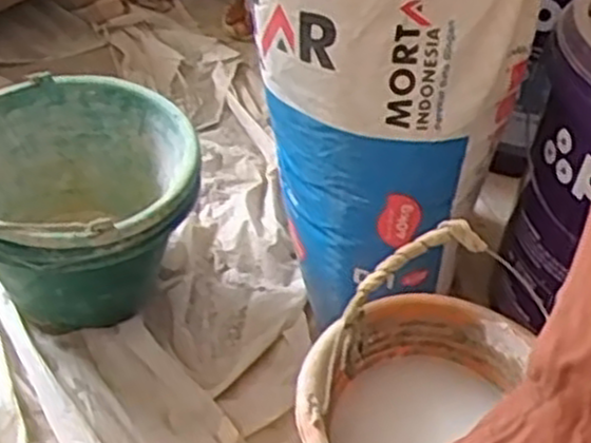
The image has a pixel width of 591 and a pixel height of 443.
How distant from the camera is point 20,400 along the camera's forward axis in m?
0.83

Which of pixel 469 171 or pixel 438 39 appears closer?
pixel 438 39

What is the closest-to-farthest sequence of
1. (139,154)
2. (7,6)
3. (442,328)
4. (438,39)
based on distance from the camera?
(438,39) → (442,328) → (139,154) → (7,6)

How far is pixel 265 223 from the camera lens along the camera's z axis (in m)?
1.04

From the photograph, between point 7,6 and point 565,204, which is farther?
point 7,6

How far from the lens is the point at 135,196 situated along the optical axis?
985 millimetres

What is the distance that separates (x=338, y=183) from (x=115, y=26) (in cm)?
72.3

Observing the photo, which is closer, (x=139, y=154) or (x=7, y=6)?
(x=139, y=154)

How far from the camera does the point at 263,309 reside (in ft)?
3.14

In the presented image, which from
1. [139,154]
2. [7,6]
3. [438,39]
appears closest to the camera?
[438,39]

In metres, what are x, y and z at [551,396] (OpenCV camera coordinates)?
(0.114, 0.078, 0.370)

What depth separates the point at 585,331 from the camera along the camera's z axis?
1.196 feet

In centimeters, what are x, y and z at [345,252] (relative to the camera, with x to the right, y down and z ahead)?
(5.1, 3.2, 83.7)

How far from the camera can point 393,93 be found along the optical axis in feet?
2.39

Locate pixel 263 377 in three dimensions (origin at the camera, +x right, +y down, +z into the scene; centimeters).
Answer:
(-3.5, 16.8, 88.4)

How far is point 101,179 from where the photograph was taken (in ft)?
3.19

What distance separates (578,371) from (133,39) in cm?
111.7

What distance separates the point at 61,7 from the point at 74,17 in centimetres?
2.5

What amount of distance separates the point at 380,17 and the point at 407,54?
0.04m

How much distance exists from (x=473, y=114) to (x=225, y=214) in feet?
1.37

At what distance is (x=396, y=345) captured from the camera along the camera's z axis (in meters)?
0.79

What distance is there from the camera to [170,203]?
79.0 centimetres

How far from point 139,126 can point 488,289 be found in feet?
1.47
